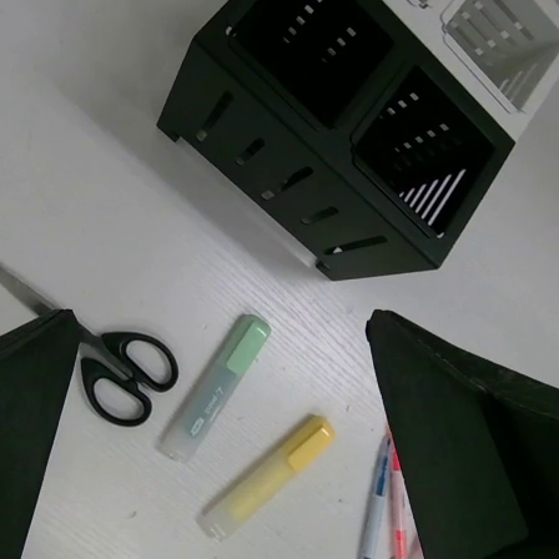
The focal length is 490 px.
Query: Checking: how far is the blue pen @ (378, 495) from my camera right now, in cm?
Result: 40.0
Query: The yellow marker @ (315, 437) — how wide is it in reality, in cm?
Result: 2.2
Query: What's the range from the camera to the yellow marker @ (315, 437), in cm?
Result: 37.2
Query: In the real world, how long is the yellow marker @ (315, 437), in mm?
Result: 120
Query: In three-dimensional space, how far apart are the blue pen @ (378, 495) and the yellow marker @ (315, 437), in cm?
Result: 8.7
